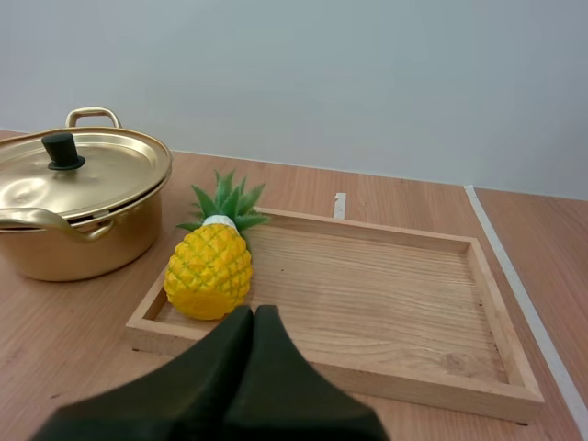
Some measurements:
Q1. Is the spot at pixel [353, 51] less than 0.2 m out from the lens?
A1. no

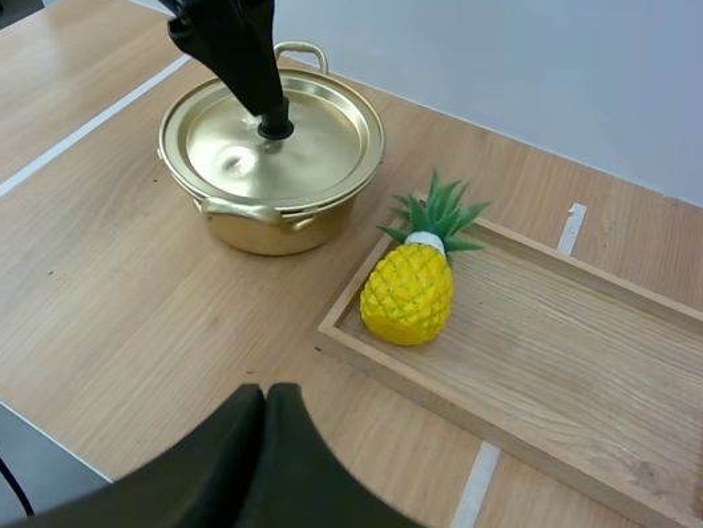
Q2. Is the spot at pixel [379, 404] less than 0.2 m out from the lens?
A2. no

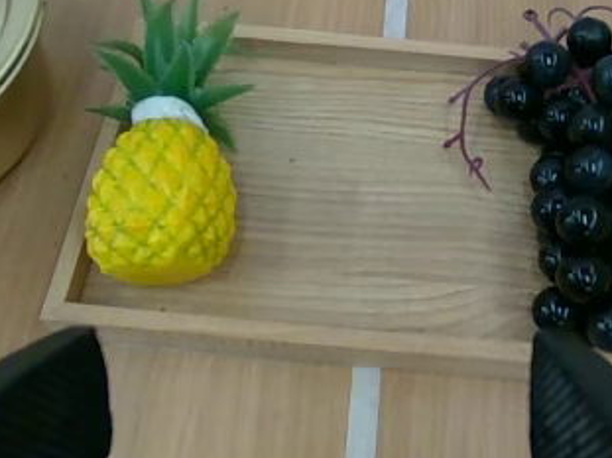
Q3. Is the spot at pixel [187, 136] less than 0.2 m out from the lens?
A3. no

